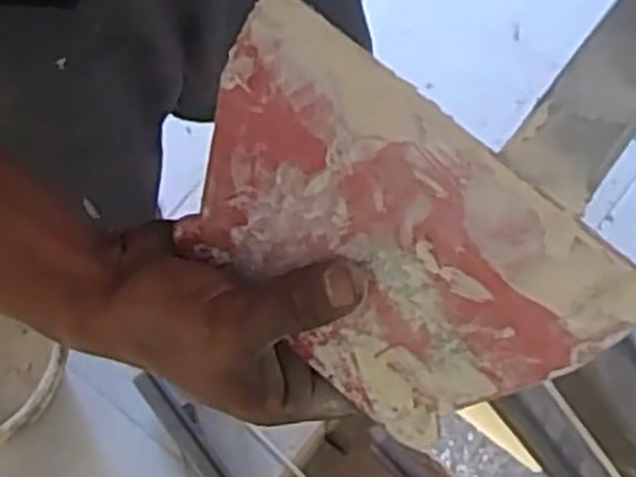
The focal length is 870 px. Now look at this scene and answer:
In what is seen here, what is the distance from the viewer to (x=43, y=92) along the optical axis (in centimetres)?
50.0

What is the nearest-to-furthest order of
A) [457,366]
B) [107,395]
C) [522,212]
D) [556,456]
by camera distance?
[522,212] → [457,366] → [556,456] → [107,395]

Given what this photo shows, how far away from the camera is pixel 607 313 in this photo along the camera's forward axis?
0.309m

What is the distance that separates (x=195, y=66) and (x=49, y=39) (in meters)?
0.156

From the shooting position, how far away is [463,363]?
0.340 metres

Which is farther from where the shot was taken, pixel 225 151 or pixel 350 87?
pixel 225 151

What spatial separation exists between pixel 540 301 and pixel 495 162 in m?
0.053

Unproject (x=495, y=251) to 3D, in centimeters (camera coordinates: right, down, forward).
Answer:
(6.3, 0.5, 31.6)

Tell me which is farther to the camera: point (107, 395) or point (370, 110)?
point (107, 395)

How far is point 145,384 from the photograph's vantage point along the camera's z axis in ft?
3.722

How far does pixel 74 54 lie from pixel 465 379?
0.313 m

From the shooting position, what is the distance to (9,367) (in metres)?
1.174

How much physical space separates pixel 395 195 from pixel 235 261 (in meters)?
0.080

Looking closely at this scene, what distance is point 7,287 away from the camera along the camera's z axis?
340mm

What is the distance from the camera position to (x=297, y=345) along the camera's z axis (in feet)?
1.207

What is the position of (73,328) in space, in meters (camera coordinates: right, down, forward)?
(-0.100, 0.037, 0.348)

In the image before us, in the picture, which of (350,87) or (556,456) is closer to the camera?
(350,87)

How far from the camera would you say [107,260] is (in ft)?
1.180

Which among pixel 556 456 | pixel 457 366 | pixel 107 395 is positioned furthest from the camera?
pixel 107 395

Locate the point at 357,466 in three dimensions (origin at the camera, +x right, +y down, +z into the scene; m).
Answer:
(0.058, 0.339, 1.289)

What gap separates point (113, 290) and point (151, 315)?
0.022 m

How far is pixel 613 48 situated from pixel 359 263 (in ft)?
0.390

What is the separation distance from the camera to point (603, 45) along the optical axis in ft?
1.049
